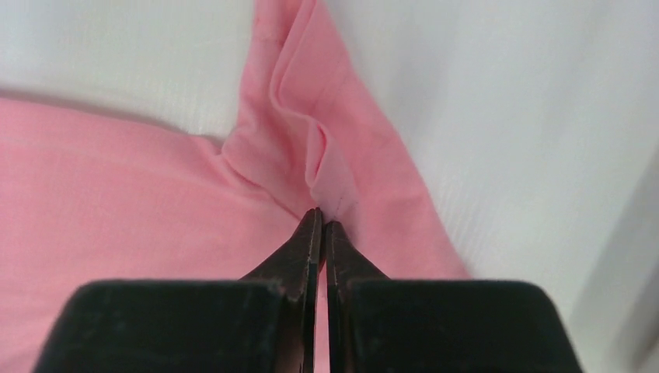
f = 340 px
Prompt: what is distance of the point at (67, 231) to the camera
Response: 6.3 in

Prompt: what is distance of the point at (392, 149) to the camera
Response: 6.6 in

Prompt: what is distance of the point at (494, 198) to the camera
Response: 7.2 in

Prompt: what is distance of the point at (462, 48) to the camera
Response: 6.2 in

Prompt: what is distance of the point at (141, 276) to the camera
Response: 6.8 in

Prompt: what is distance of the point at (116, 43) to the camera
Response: 5.6 in

